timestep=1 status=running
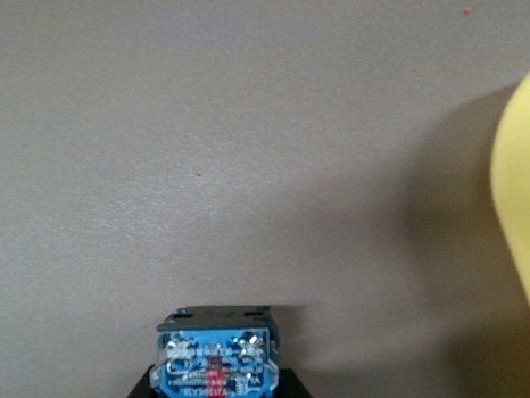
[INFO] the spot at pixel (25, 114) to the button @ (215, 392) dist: 13 centimetres
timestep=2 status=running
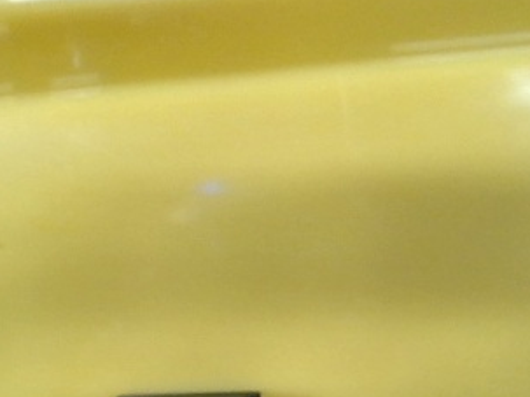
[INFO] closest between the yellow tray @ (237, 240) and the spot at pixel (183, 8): the spot at pixel (183, 8)
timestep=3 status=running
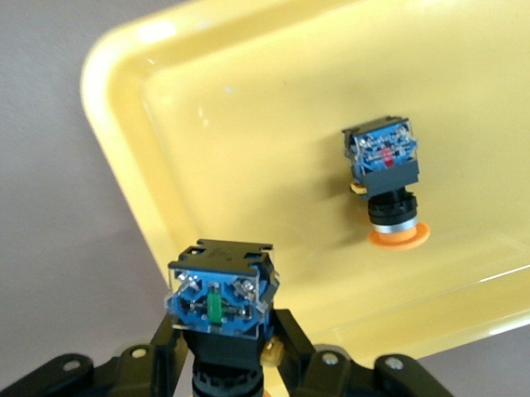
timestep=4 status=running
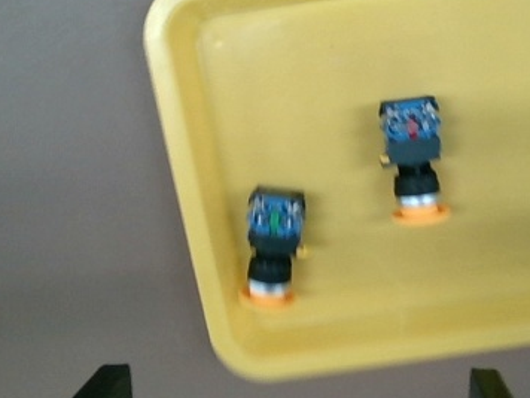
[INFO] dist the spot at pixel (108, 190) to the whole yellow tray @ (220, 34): 13 centimetres
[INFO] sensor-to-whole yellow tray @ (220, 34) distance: 38 centimetres
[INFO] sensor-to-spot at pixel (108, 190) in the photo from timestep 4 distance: 41 centimetres
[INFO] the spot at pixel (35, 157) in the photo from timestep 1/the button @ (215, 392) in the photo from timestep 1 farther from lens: the spot at pixel (35, 157) in the photo from timestep 1
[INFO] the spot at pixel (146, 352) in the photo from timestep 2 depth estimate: 15 centimetres
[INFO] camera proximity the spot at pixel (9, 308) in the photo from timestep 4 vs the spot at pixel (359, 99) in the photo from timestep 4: the spot at pixel (359, 99) in the photo from timestep 4
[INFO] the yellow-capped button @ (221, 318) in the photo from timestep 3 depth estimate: 13 centimetres
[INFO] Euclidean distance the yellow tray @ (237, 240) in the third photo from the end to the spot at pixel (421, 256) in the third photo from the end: 4 centimetres
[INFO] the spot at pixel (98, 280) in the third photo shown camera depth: 26 centimetres
